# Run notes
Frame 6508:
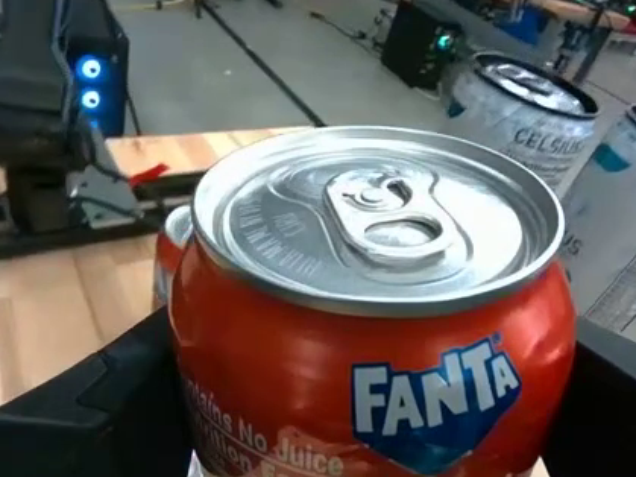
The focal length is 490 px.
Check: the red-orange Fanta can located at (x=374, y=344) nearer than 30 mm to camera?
No.
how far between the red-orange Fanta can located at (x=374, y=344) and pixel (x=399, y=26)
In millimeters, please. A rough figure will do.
3537 mm.
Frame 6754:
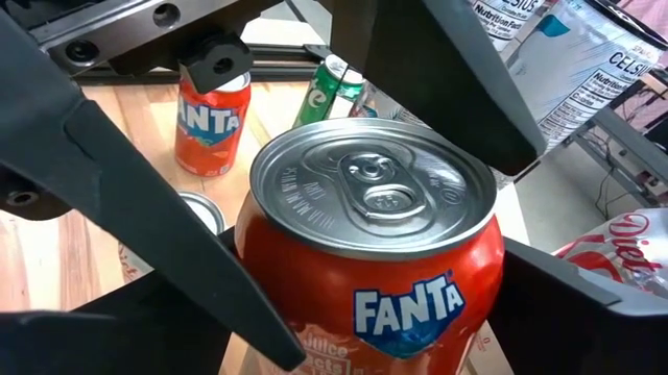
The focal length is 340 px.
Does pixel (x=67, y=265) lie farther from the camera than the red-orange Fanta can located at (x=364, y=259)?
Yes.
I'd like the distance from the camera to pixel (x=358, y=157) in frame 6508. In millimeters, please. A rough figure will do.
89 mm.
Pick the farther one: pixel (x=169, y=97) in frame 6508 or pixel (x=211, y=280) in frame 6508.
Pixel (x=169, y=97) in frame 6508.
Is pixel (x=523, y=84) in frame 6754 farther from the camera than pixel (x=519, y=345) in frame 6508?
Yes.
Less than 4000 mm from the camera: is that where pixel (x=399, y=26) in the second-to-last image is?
Yes.
